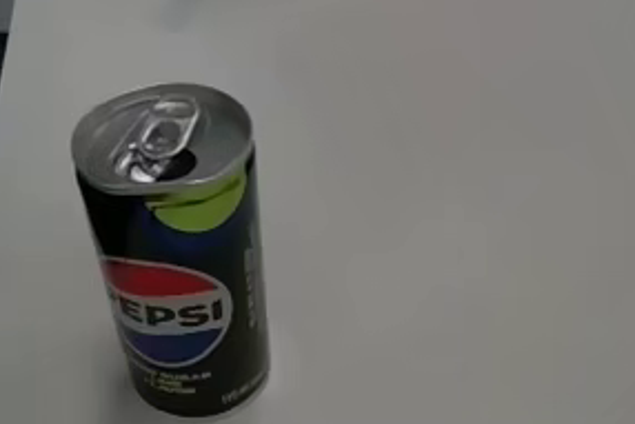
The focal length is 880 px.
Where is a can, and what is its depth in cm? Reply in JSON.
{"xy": [172, 200], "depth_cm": 23.3}
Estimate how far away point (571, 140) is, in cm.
40.0
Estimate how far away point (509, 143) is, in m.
0.401
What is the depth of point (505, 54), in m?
0.452
